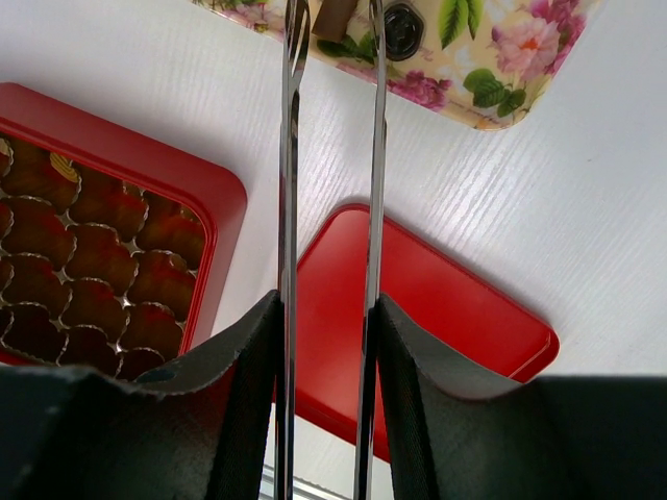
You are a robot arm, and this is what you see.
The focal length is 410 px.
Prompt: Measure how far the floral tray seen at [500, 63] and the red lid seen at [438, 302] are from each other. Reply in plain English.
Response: 15.2 cm

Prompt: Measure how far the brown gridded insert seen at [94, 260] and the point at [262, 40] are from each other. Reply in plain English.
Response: 17.2 cm

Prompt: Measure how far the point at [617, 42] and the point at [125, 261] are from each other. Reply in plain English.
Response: 30.2 cm

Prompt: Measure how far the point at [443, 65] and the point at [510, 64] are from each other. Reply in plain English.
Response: 3.4 cm

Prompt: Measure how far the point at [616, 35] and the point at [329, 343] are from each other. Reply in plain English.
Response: 25.5 cm

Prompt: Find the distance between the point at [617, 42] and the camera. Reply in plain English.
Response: Somewhere near 20.4 cm.

